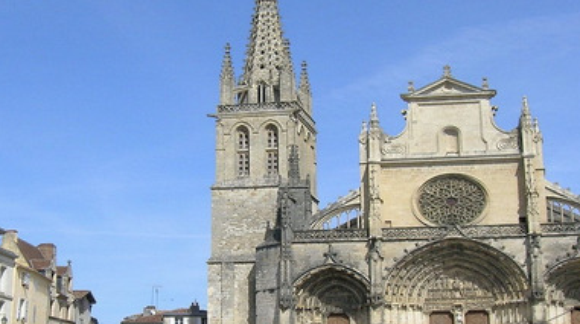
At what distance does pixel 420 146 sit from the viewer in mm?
49608

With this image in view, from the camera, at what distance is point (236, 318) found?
5221 cm

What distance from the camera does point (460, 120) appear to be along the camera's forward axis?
163 ft

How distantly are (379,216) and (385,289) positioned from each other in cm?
366

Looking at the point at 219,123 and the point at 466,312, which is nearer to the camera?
the point at 466,312

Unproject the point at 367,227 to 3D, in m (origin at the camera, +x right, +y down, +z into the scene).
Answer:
(3.86, 3.26, 47.77)

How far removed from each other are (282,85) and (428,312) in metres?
18.0

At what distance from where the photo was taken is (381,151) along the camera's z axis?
49.3m

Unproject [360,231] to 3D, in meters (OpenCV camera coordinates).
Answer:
(3.44, 3.44, 47.16)

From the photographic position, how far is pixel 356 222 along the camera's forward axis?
4970cm

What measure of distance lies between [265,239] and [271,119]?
8.40 metres

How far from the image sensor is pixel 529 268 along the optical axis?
45.0 metres

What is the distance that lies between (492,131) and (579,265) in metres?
8.29

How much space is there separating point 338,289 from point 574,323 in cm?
1125

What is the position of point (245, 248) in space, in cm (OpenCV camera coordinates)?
(-249, 490, 5402)

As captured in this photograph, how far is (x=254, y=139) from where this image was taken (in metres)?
56.9

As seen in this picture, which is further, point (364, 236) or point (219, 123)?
point (219, 123)

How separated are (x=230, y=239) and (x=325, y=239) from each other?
9.03 m

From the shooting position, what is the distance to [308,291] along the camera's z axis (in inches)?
1860

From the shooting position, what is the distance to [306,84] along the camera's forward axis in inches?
2481

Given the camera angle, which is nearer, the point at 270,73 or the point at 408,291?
the point at 408,291
